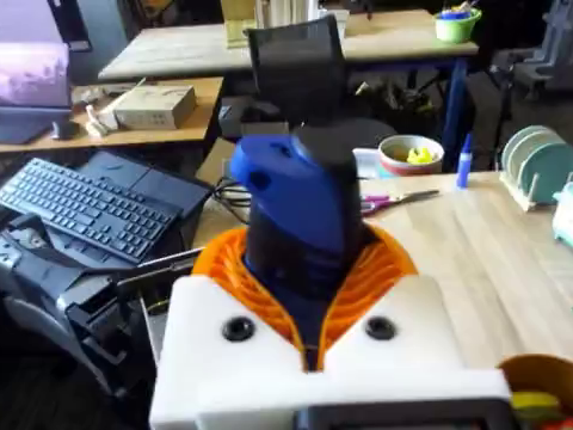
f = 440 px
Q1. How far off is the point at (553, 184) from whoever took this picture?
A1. From the look of it, the point at (553, 184) is 85.7cm from the camera.

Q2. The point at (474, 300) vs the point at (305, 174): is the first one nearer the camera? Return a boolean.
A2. False

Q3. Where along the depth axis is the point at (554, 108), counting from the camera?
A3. The image puts the point at (554, 108) at a depth of 317.3cm.

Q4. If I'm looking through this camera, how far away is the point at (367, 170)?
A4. In this image, the depth of the point at (367, 170) is roughly 111.0cm.

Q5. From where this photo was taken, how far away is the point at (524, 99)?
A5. The point at (524, 99) has a depth from the camera of 331.4cm.

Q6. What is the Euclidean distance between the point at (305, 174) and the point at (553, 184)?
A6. A straight line from the point at (305, 174) to the point at (553, 184) would be 88.8cm long.

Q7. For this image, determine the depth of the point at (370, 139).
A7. The point at (370, 139) appears at a camera distance of 168.4cm.

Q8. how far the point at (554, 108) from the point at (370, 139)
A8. The segment joining the point at (554, 108) and the point at (370, 139) has a length of 229.6cm.

